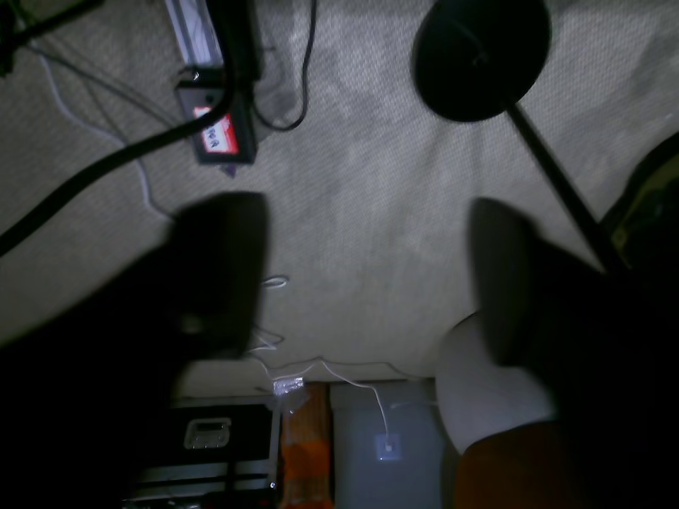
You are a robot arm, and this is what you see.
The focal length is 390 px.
Prompt: Can you tell how far the point at (206, 22) is from the camera?
Options: 25.6 cm | 101.9 cm | 51.1 cm
Response: 51.1 cm

Prompt: distance from camera to the point at (665, 181)?
Options: 73.2 cm | 41.9 cm | 127.8 cm | 223.4 cm
Response: 73.2 cm

Prompt: From where the camera is, is the point at (530, 170) the more distant one compared to the point at (440, 39)?
Options: Yes | No
Response: Yes

Prompt: dist the point at (223, 158) to the point at (206, 22)?
Options: 18.6 cm | 10.3 cm
Response: 18.6 cm

Prompt: Depth reading at the point at (223, 158)?
Options: 31.2 cm | 62.1 cm
Response: 62.1 cm

Prompt: Is the point at (579, 172) further away from the camera than the point at (243, 122)?
Options: Yes | No
Response: Yes

